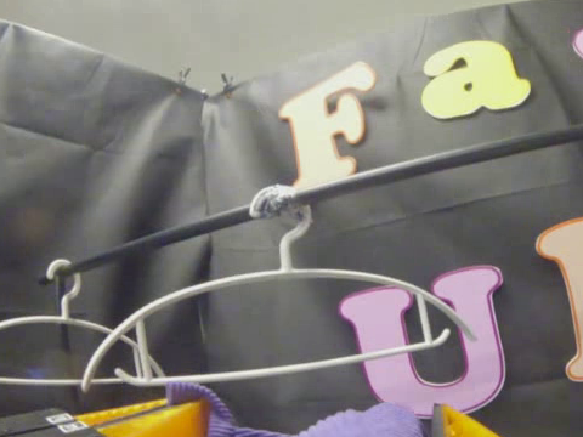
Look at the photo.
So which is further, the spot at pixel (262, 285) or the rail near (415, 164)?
Of the spot at pixel (262, 285) and the rail near (415, 164), the more remote from the camera is the spot at pixel (262, 285).
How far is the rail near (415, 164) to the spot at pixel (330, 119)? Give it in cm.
As the crow flies, the rail near (415, 164) to the spot at pixel (330, 119) is 58.2 cm.
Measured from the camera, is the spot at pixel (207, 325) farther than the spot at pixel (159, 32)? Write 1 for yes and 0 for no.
0
